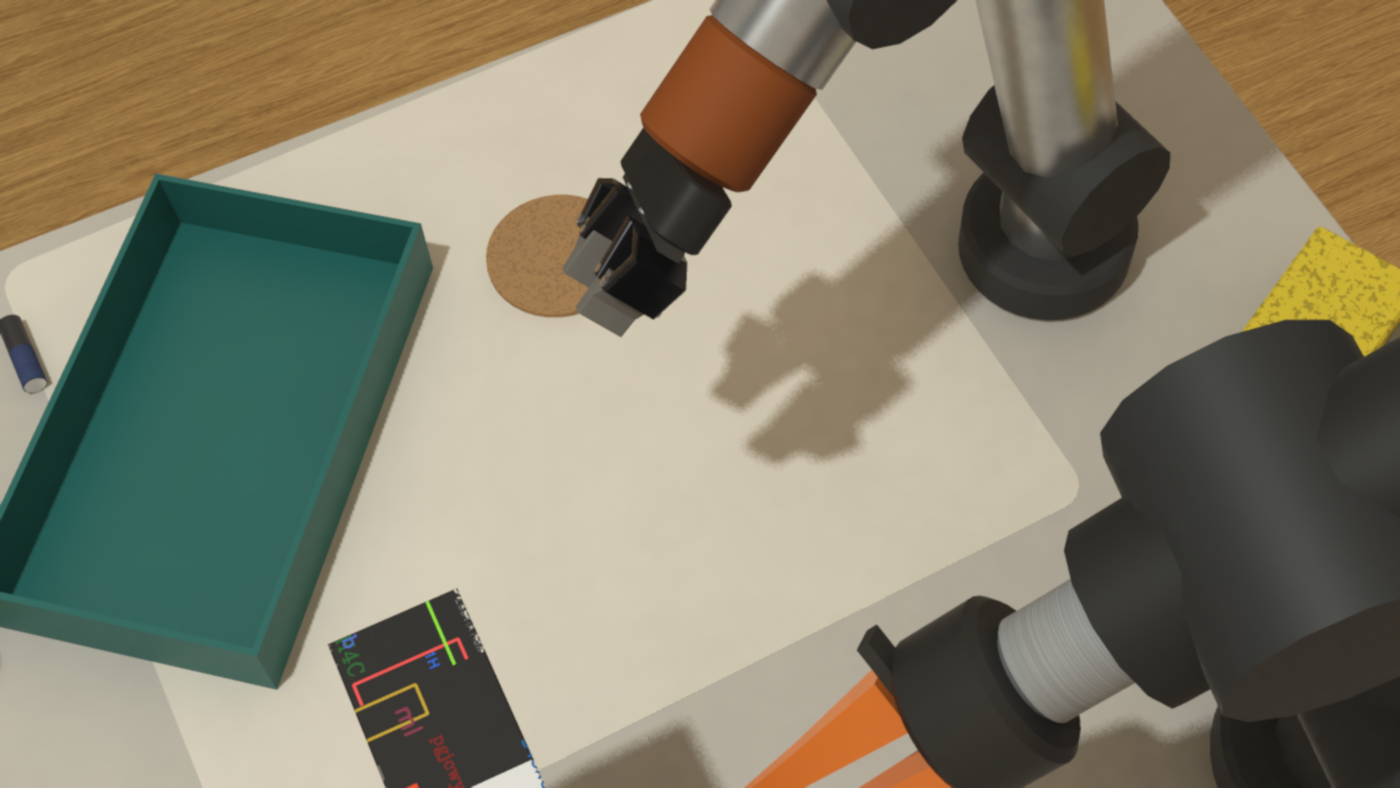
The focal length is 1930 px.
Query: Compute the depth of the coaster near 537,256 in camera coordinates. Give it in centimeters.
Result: 116.7 centimetres
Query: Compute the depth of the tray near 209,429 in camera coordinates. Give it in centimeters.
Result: 111.6 centimetres
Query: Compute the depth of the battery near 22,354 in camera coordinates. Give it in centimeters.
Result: 113.2 centimetres
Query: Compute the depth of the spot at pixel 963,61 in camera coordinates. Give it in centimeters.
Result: 123.6 centimetres
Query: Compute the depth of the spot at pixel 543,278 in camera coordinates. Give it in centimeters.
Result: 115.9 centimetres
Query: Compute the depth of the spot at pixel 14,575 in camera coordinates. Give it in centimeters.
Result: 106.8 centimetres
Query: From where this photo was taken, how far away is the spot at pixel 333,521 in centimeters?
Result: 107.7 centimetres
